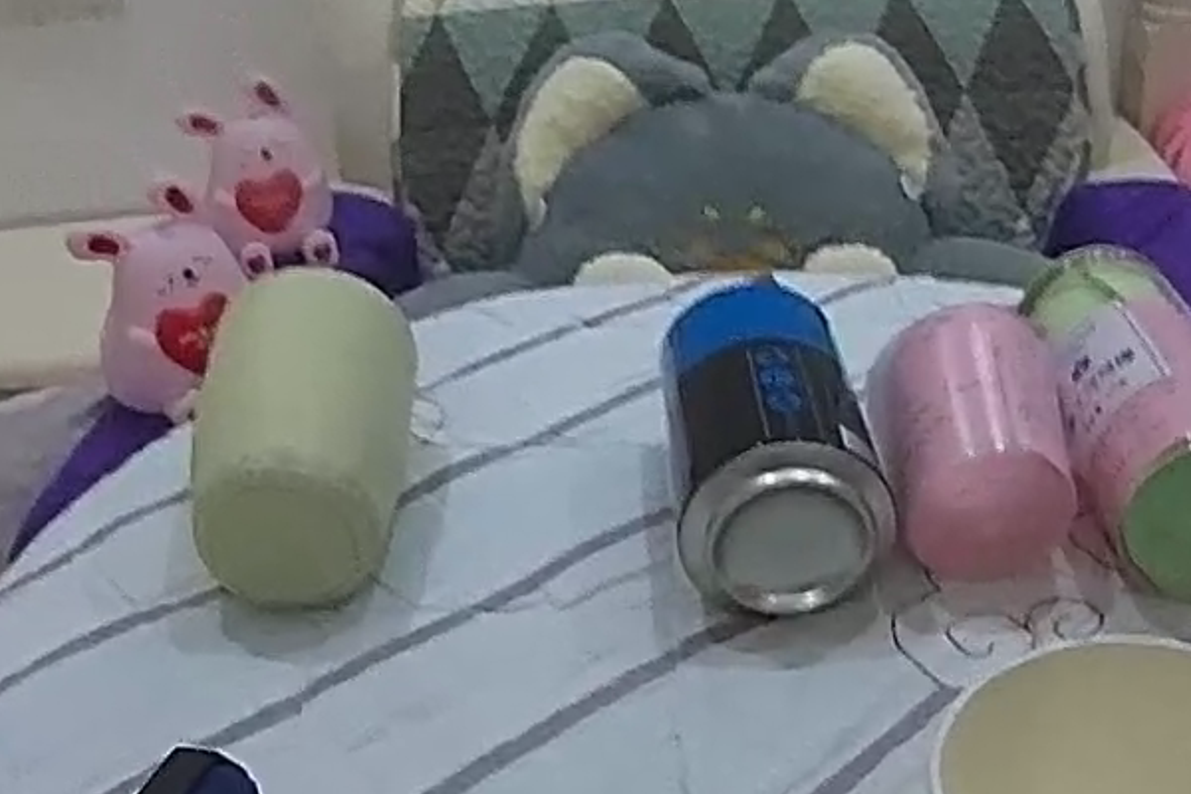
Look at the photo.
[request] Suppose an object were set at the exact midpoint of the green cup at column 300, row 459 and the blue can at column 773, row 439. Would it show up right of the green cup at column 300, row 459 in the image?
[reply] yes
[request] If a flashlight at the blue can at column 773, row 439 were aimed straight at the green cup at column 300, row 459, which way across the photo would its beam point, left or right?
[reply] left
[request] If you covered the half of the photo that doesn't show the pink cup at column 971, row 439, which half would stay visible, right or left?
[reply] right
[request] In an upside-down mirrored copy of this picture, flipped only top to bottom, which half holds the pink cup at column 971, row 439: right or left?
[reply] right
